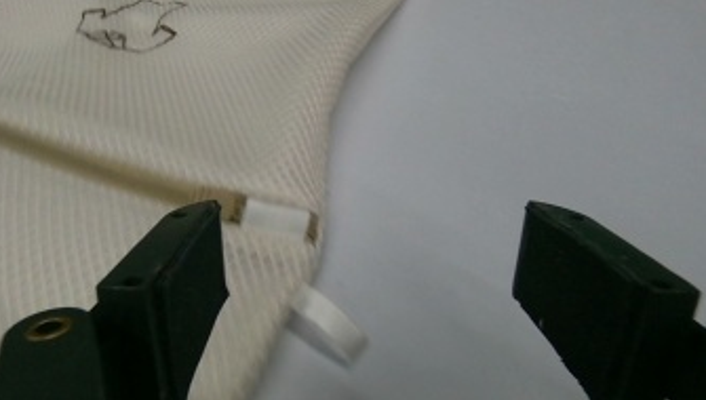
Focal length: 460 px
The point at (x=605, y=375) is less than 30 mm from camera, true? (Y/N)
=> N
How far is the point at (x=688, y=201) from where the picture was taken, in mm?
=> 205 mm
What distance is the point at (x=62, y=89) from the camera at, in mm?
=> 225 mm
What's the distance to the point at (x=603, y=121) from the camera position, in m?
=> 0.237 m
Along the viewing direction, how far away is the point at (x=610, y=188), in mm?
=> 207 mm
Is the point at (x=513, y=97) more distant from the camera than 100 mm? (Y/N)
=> Y
